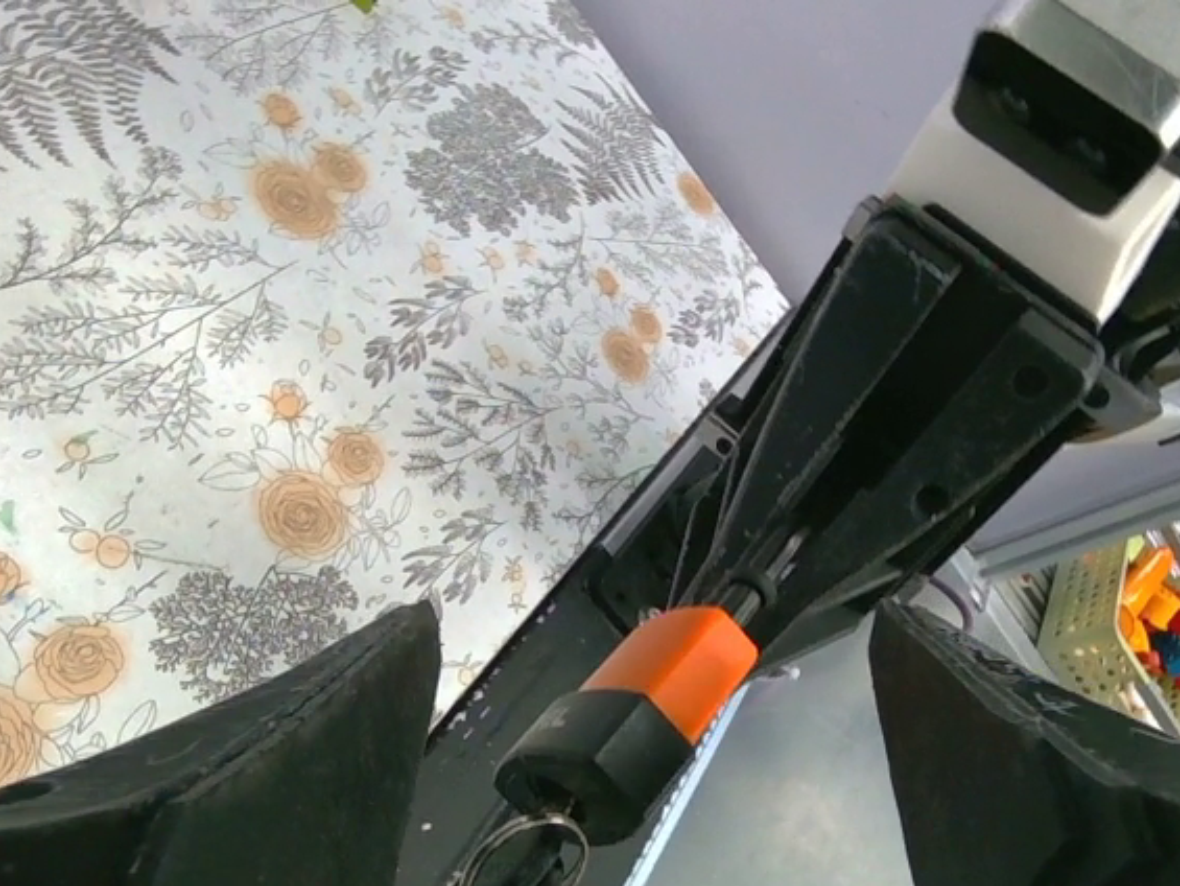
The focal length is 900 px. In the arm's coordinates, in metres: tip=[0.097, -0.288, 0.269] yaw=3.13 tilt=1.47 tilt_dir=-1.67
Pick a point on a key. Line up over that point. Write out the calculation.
Key: at (548, 805)
Going straight down, the gripper lands at: (159, 852)
Gap right in the image ≈ 0.000 m
Gap up in the image ≈ -0.024 m, ignoring height (the point only appears above the landing spot because of the viewpoint)
Image right, in the arm's axes = (cos(yaw), sin(yaw)) = (cos(3.13), sin(3.13)) = (-1.000, 0.012)
Image up, in the arm's axes = (-sin(yaw), cos(yaw)) = (-0.012, -1.000)
Move = gap right × image right + gap up × image up = 0.000 × (-1.000, 0.012) + (-0.024) × (-0.012, -1.000) = (0.000, 0.024) m
Target = tip + move = (0.097, -0.288) + (0.000, 0.024) = (0.097, -0.264) m
Distance to move = √(0.000² + 0.024²) = 0.024 m
Lined up before moving (within 0.02 m)? 0.024 ≥ 0.02, so no
